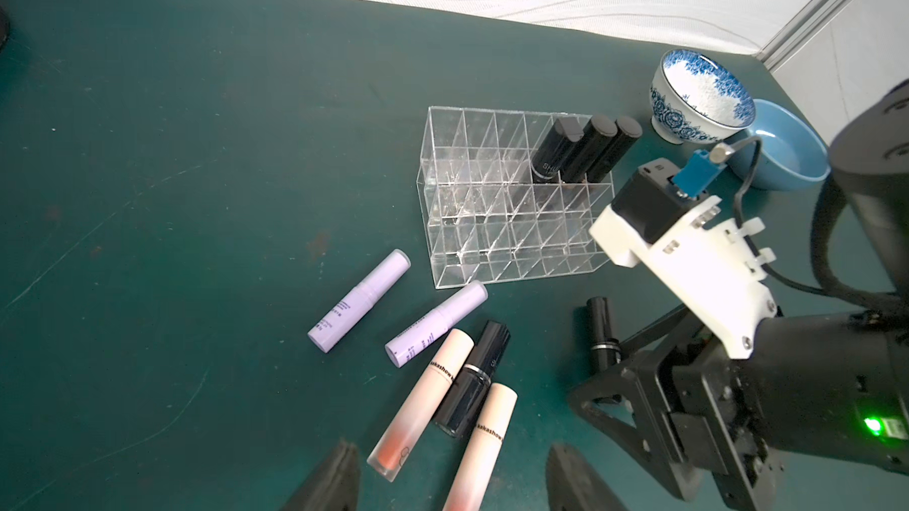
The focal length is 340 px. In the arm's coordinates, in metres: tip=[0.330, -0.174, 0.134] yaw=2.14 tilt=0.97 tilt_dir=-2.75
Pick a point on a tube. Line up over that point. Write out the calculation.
Tube: pixel (387, 458)
Spot straight below the gripper: (405, 462)
Offset right in the picture ≈ -0.011 m
Offset up in the picture ≈ 0.001 m
Picture right, in the arm's axes = (cos(yaw), sin(yaw)) = (cos(2.14), sin(2.14)) = (-0.539, 0.842)
Picture up, in the arm's axes = (-sin(yaw), cos(yaw)) = (-0.842, -0.539)
Move = offset right × picture right + offset up × picture up = -0.011 × (-0.539, 0.842) + 0.001 × (-0.842, -0.539) = (0.005, -0.010) m
New position = tip + move = (0.330, -0.174) + (0.005, -0.010) = (0.335, -0.184) m
Length of the move = √(0.005² + (-0.010)²) = 0.011 m
Lined up to begin with (within 0.02 m)? 0.011 < 0.02, so yes
